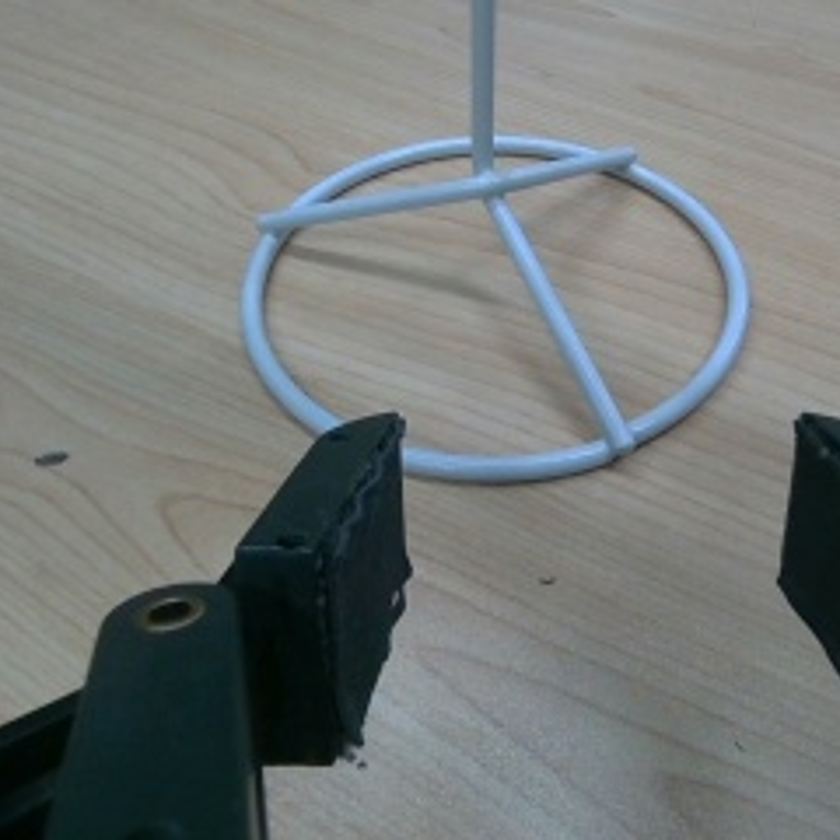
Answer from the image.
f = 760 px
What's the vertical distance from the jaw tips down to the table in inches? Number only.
1.9
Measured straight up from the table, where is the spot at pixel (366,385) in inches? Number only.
0.0
